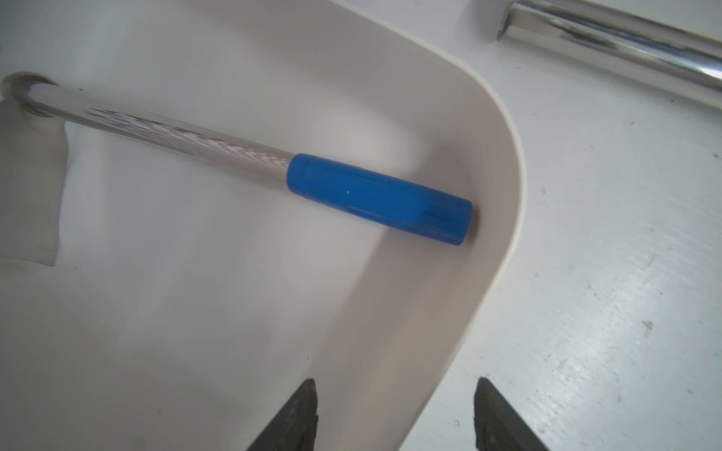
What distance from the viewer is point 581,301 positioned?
0.483ft

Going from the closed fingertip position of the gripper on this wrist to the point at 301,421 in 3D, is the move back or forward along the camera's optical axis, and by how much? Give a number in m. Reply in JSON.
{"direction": "back", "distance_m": 0.021}

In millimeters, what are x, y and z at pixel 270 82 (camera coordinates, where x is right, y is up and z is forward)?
(-75, 102, 174)

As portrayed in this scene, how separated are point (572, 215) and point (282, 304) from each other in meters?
0.193

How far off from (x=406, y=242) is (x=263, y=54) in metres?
0.158

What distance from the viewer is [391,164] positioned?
6.24 inches

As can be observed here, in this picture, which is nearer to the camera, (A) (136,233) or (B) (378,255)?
(B) (378,255)

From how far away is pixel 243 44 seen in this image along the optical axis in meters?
0.178

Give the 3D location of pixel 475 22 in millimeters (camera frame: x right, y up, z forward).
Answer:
(60, 128, 157)

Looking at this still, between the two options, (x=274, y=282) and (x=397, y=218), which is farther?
(x=274, y=282)

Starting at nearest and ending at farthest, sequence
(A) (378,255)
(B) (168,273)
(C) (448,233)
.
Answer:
(C) (448,233) → (A) (378,255) → (B) (168,273)

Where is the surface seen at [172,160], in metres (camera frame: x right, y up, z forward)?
(-0.154, 0.056, 0.188)

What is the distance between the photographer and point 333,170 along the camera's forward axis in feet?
0.498

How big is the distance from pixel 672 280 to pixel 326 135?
0.216 meters

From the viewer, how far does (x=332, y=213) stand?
0.167m

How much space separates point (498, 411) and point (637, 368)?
13.2cm

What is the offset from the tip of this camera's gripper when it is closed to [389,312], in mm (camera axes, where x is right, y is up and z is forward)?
(6, 6, 72)

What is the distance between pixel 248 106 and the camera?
0.582 ft

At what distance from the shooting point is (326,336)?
175 millimetres

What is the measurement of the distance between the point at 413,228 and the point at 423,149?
0.048 meters

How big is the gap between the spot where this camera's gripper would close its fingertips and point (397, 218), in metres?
0.081

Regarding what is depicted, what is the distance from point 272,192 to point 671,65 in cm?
24.4

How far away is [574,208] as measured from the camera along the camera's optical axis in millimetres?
149

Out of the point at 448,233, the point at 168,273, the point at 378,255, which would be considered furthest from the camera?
the point at 168,273

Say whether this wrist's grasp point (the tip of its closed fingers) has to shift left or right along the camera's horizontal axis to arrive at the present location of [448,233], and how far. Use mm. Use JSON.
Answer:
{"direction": "right", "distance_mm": 39}

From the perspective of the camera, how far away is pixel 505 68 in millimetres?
155
